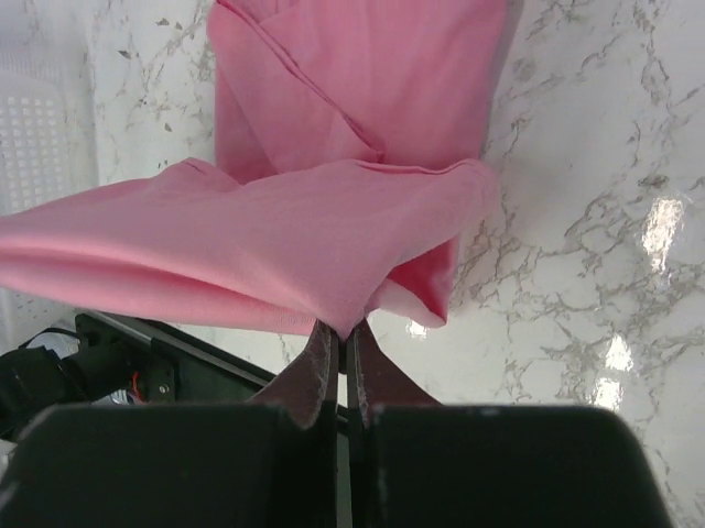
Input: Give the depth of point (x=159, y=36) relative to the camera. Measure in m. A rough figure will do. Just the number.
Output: 0.39
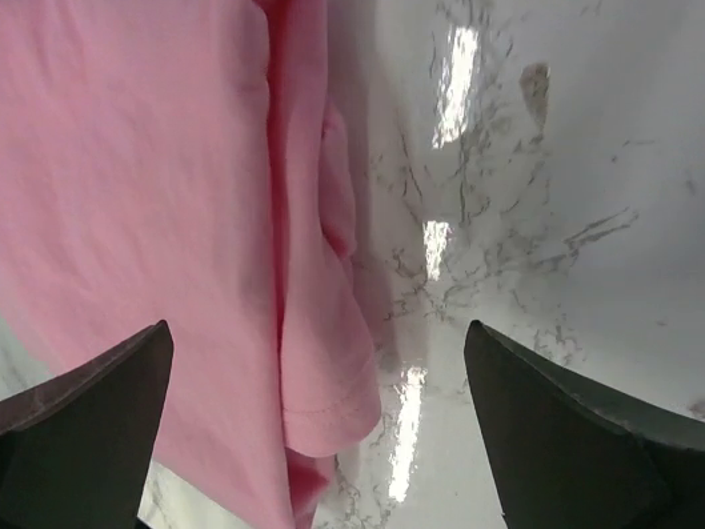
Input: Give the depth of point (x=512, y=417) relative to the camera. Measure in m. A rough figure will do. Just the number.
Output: 0.12
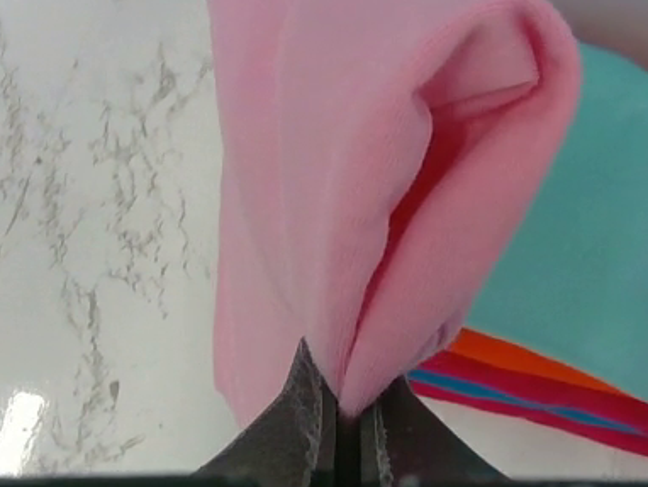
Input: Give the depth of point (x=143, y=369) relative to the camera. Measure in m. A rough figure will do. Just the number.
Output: 0.48
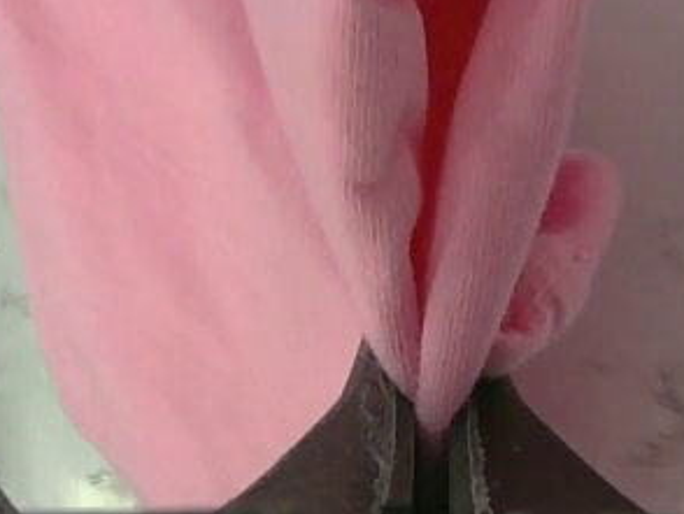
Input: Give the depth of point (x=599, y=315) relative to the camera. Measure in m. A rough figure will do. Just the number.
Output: 0.19
